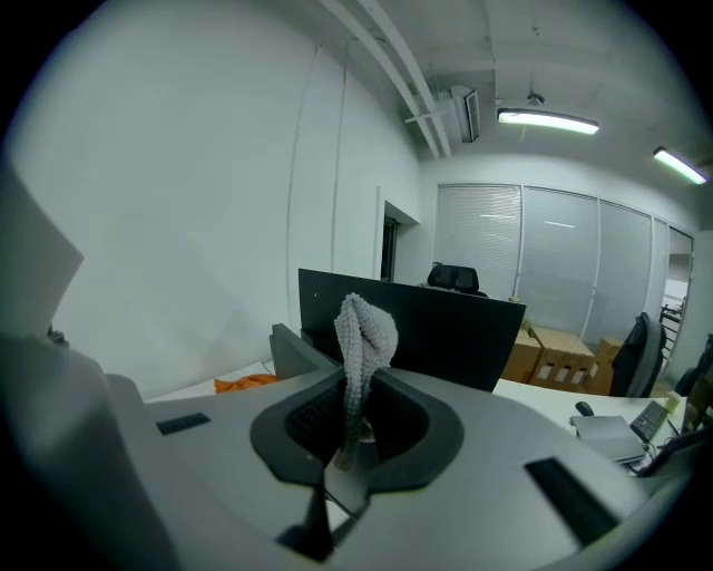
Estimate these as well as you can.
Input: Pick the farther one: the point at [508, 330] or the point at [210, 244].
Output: The point at [210, 244] is farther.
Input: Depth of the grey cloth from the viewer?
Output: Somewhere near 0.085 m.
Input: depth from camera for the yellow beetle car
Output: I don't see the yellow beetle car anywhere in the frame.
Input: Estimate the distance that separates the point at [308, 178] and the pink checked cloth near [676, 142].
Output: I can't find the pink checked cloth in this picture.
